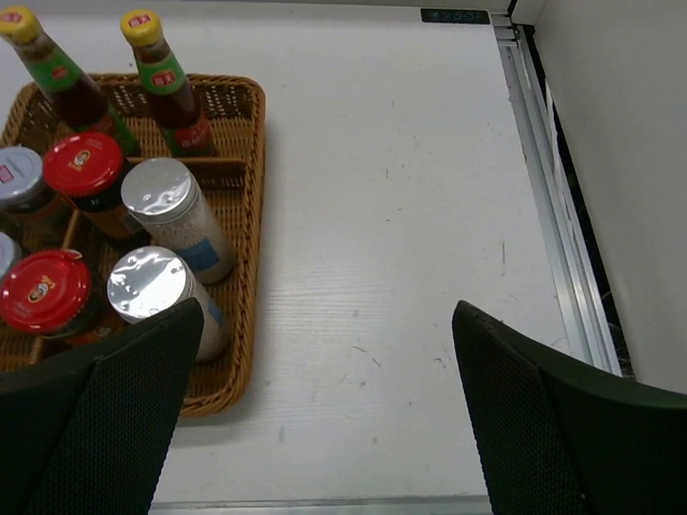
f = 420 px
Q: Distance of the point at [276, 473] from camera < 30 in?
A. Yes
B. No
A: A
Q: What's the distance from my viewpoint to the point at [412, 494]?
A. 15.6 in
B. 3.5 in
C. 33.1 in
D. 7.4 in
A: A
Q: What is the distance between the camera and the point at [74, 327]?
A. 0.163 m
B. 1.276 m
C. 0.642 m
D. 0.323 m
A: D
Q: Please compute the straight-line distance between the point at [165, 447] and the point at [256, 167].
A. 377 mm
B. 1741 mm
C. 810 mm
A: A
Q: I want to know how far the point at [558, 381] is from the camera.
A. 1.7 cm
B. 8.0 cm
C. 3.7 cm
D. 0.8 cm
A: B
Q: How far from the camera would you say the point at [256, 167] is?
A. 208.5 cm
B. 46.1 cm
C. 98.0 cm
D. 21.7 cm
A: B
